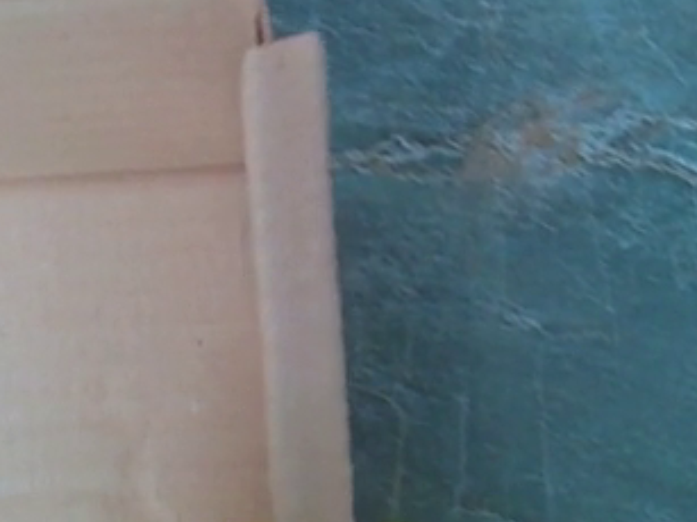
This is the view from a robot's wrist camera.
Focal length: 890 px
I'd like the distance from the camera to the spot at column 509, row 507. Answer in centimeters.
10.5 centimetres

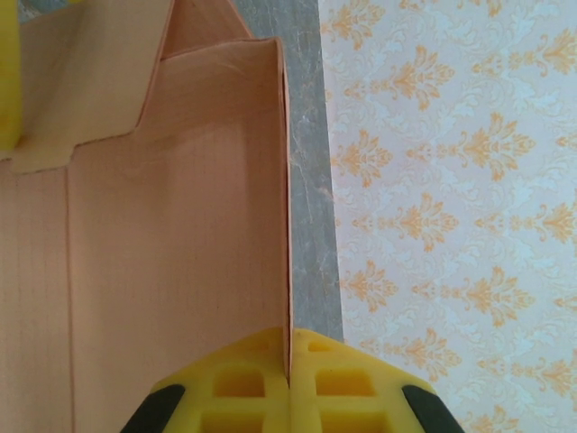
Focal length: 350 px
I'd like the distance from the camera to the spot at column 517, row 319. Answer in centimeters.
33.2 centimetres

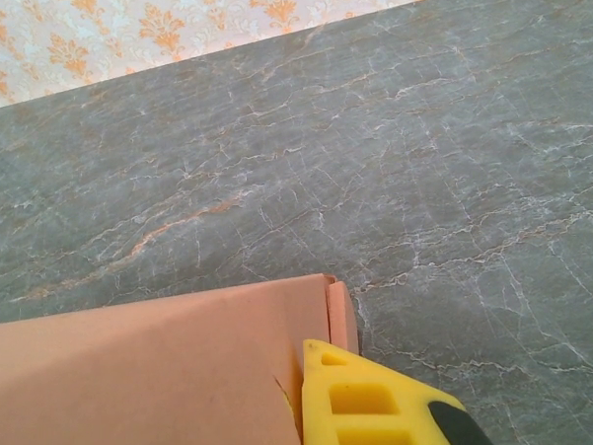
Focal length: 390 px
I'd like the distance from the camera to the spot at column 352, row 107. Answer in centimeters.
29.2 centimetres

